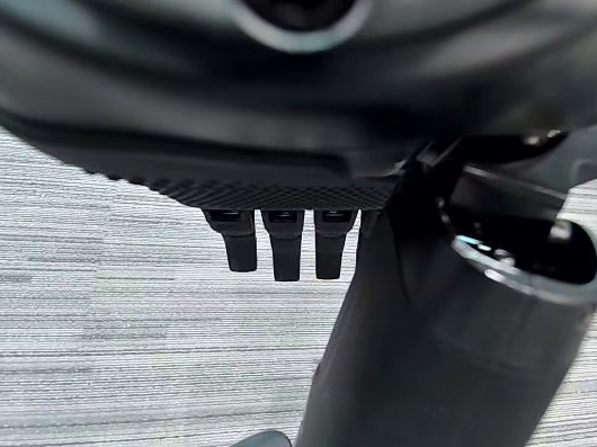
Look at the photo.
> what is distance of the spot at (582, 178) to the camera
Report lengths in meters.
0.059
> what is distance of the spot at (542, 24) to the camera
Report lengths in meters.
0.046
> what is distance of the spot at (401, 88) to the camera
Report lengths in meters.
0.050
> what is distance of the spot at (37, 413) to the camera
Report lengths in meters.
0.502
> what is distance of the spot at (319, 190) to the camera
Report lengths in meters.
0.078
